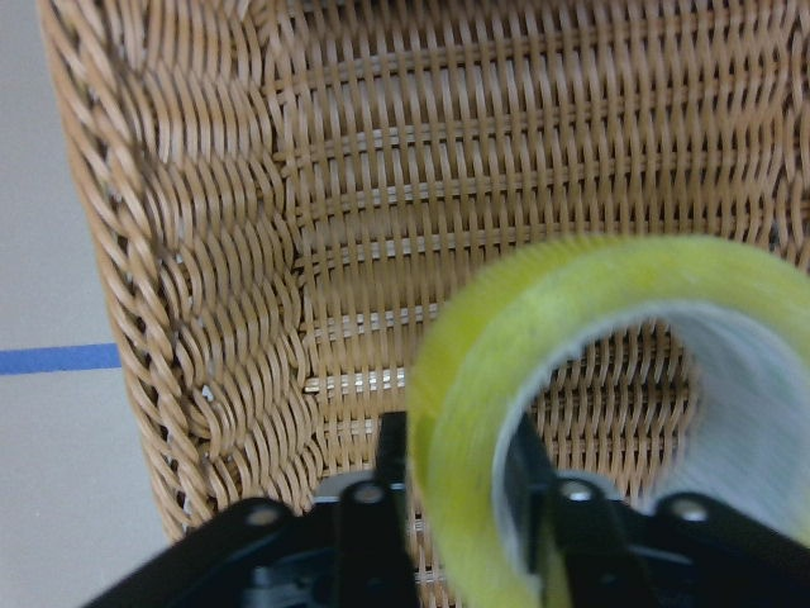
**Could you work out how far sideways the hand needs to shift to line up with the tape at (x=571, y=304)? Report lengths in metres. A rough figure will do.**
Looks like 0.02 m right.

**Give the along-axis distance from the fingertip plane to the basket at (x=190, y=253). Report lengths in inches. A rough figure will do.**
1 in forward.

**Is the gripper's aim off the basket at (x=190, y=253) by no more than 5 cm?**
no

